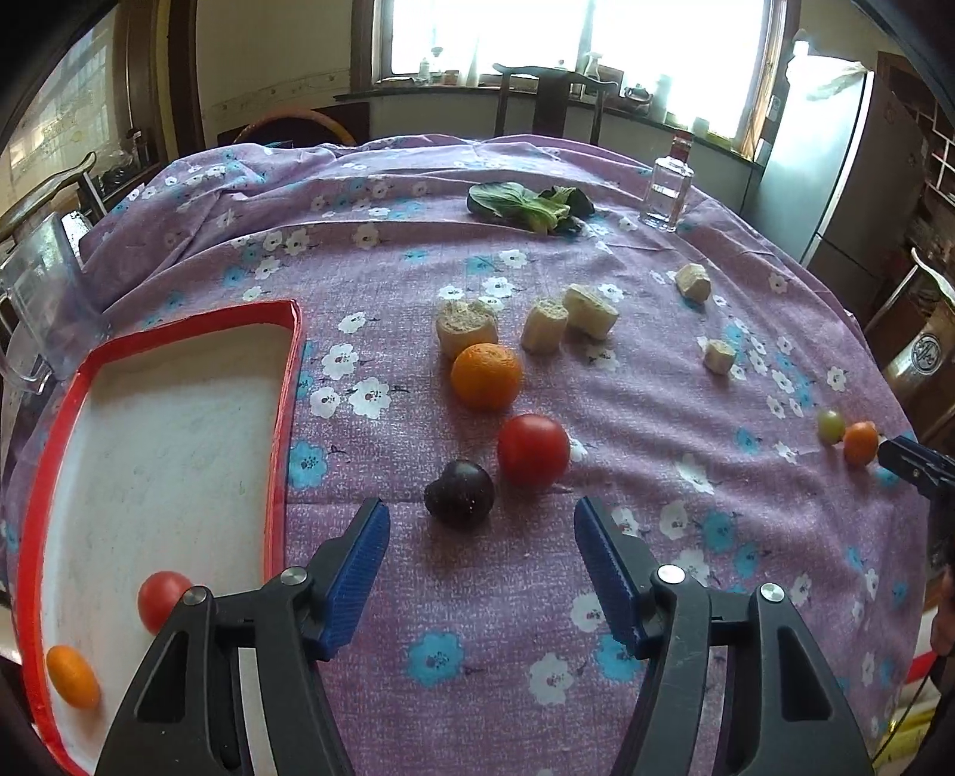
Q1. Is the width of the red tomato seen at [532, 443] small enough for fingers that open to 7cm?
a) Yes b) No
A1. a

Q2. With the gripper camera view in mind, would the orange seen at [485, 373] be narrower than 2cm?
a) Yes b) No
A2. b

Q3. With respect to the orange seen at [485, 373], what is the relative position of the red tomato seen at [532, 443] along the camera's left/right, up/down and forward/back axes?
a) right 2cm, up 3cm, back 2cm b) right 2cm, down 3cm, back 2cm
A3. b

